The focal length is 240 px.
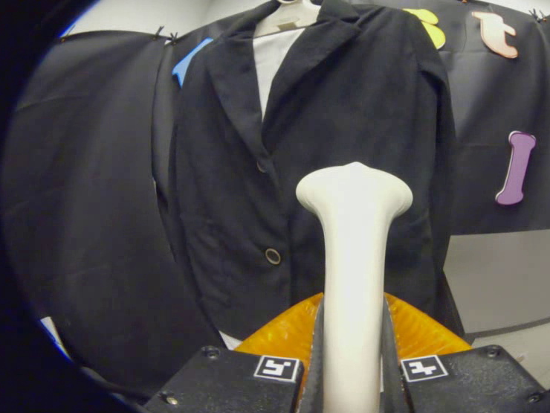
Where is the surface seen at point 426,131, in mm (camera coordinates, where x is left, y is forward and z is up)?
(-170, 226, 104)

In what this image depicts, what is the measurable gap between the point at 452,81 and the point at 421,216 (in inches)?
26.76

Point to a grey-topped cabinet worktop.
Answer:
(544, 270)

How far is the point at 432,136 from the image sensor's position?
0.739ft

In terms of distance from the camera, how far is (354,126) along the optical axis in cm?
24.9

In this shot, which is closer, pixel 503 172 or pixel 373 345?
pixel 373 345

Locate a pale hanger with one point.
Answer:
(291, 14)

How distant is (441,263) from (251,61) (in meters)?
0.42

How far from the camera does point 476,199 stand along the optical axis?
57.8cm

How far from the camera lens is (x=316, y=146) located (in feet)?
0.87

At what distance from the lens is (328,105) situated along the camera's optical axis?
25.8cm

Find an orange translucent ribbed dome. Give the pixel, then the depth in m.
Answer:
(291,330), 0.099 m

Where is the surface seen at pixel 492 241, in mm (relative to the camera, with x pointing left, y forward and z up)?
(-392, 304, -83)

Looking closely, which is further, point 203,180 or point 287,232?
point 203,180

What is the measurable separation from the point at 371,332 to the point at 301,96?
284 mm

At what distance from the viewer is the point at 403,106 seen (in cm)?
22.9

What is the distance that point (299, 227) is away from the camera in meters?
0.28

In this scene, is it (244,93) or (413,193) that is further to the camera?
(244,93)

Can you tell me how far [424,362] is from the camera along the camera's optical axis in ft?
0.17

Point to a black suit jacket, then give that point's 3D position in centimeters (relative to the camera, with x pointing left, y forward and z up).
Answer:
[350,100], at (-8.0, 24.8, 14.5)

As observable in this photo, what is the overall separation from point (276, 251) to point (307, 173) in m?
0.11
